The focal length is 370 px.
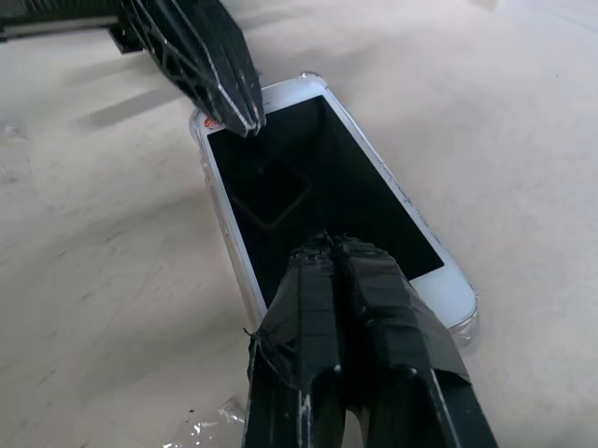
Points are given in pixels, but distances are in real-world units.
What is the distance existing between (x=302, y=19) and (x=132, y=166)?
122mm

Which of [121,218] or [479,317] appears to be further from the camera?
[121,218]

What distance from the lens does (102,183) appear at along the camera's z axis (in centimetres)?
13.8

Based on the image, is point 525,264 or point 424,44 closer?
point 525,264

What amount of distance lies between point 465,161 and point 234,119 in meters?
0.085

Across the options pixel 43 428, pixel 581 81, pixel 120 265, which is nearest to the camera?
pixel 43 428

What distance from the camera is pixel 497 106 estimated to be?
0.155 metres

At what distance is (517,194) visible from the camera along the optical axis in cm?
12.7

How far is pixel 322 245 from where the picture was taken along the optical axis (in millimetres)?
101

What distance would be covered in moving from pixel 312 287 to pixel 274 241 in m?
0.047

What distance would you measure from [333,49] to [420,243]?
0.116 m

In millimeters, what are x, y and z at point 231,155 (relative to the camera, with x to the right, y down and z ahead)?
(-22, -24, 131)

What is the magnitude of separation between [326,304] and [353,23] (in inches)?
6.98

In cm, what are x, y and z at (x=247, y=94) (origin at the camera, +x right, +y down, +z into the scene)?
(-1.6, -4.3, 12.3)

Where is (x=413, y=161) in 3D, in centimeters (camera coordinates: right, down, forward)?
(4.4, -2.3, 13.5)

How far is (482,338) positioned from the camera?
0.315 ft

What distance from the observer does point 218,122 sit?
135 millimetres

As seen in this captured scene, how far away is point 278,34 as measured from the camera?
0.188m

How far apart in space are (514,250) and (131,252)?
12.1 cm

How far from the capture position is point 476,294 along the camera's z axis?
0.339 feet

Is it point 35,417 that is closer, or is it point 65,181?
point 35,417

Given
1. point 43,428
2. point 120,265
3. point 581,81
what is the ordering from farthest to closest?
point 581,81 → point 120,265 → point 43,428

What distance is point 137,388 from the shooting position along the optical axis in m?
0.093
